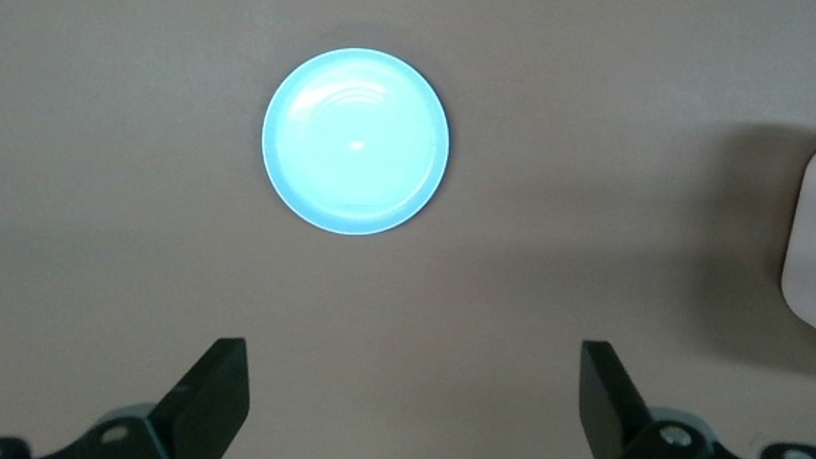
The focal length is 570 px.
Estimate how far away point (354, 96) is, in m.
0.572
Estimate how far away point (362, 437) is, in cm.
59.6
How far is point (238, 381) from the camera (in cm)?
14.6
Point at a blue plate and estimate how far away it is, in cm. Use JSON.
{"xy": [354, 124], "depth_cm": 57.4}
